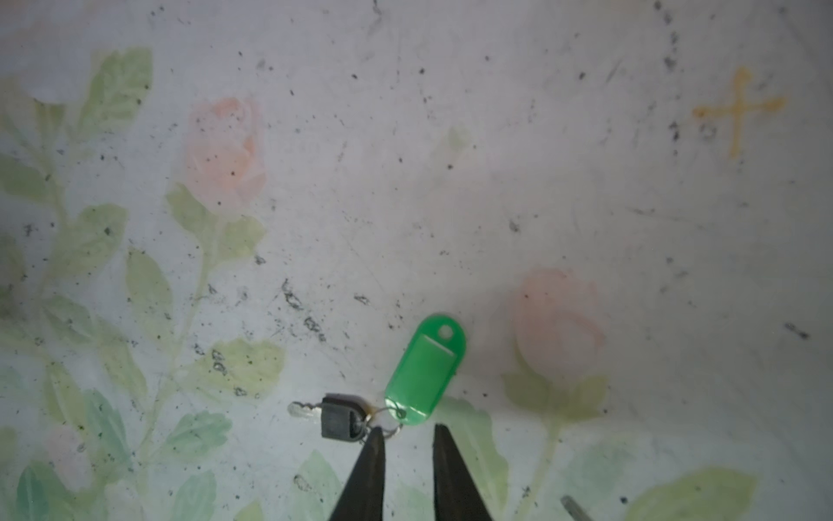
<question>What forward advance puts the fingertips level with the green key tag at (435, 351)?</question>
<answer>34 mm.</answer>
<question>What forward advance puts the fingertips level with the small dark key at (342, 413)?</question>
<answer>29 mm.</answer>
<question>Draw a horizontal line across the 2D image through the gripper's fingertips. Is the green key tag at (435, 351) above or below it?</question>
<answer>The green key tag at (435, 351) appears above the gripper's fingertips in the 2D image.</answer>
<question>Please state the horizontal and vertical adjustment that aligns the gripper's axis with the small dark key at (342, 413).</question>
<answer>Go 31 mm left and 24 mm down.</answer>
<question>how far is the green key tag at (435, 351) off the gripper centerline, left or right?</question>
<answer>My estimate is 10 mm right.</answer>
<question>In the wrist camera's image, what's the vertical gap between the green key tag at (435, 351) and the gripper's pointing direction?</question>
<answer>5 mm up relative to the gripper axis.</answer>
